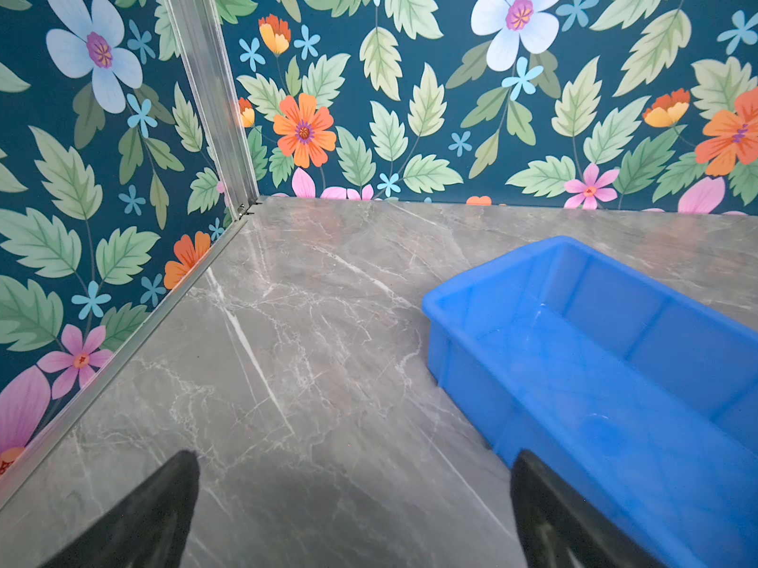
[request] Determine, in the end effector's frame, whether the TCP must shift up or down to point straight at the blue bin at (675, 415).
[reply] down
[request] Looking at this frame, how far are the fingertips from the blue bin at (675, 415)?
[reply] 22.2 centimeters
